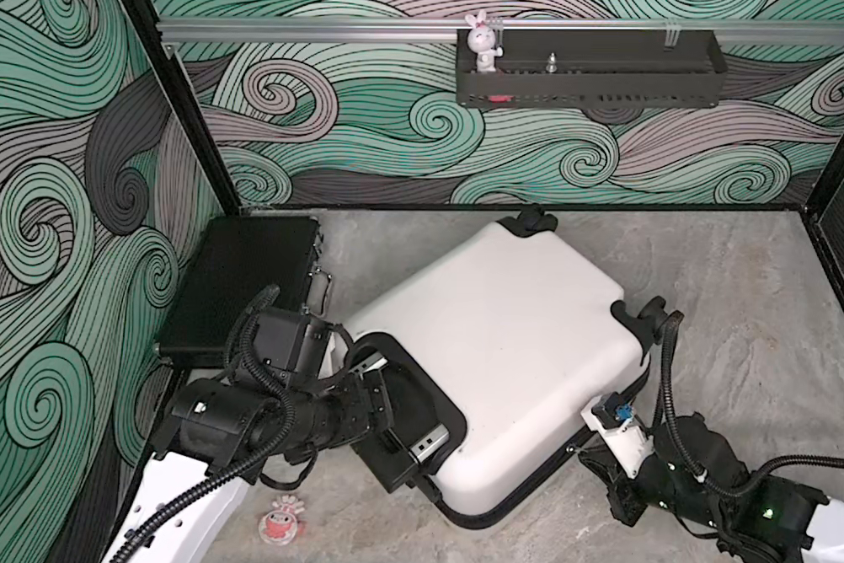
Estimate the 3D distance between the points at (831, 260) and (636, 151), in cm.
45.0
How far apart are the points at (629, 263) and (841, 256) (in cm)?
42.8
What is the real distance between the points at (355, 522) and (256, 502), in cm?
14.3
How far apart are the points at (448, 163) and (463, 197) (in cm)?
9.4
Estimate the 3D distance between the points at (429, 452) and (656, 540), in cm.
35.4
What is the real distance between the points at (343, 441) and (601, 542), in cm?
41.0
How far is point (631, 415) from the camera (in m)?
0.671
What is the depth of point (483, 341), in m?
0.797
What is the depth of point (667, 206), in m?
1.258
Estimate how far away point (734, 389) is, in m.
0.979
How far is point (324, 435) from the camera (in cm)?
60.0
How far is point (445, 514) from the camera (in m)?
0.754
